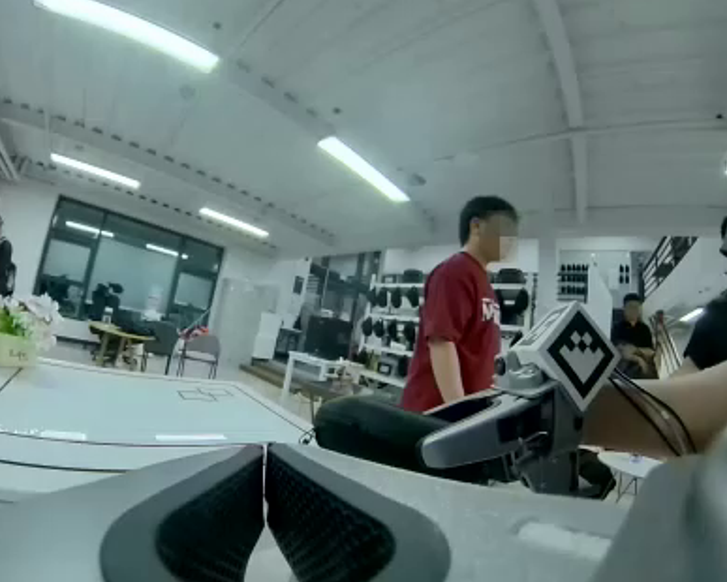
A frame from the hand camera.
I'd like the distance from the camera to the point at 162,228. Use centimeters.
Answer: Around 390.6 centimeters.
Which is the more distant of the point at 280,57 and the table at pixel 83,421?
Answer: The point at 280,57.
